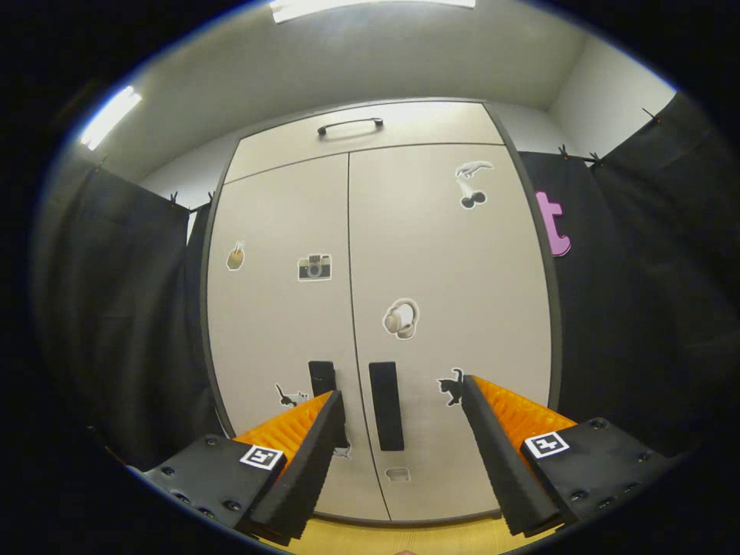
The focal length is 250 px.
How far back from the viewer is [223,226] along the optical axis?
36.0cm

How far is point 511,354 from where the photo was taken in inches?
9.83

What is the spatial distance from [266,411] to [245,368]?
0.080 metres

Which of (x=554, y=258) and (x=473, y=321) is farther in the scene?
(x=554, y=258)

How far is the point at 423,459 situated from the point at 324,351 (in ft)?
0.736

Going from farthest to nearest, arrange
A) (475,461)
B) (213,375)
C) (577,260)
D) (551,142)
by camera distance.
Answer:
(551,142), (577,260), (213,375), (475,461)

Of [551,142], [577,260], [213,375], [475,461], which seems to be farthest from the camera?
[551,142]

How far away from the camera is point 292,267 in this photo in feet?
1.056

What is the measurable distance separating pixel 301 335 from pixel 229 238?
8.53 inches

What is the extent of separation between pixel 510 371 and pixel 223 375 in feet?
1.364

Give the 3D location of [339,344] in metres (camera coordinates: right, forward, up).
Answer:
(-0.039, 0.293, -0.094)

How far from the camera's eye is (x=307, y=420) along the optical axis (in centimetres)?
10.9

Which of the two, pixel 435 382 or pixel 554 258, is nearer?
pixel 435 382

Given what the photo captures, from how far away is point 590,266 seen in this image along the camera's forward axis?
573mm

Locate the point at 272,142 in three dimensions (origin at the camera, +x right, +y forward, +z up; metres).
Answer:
(-0.200, 0.392, 0.301)

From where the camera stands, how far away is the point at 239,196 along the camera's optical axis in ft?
1.209

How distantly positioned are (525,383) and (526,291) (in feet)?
0.440

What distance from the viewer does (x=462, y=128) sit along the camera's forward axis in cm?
32.4

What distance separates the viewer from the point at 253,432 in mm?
88

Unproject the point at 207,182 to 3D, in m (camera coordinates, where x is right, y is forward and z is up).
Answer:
(-1.444, 1.664, 0.941)

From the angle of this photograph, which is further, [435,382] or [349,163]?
[349,163]

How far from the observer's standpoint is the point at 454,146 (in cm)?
31.7

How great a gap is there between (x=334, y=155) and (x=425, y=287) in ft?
0.911
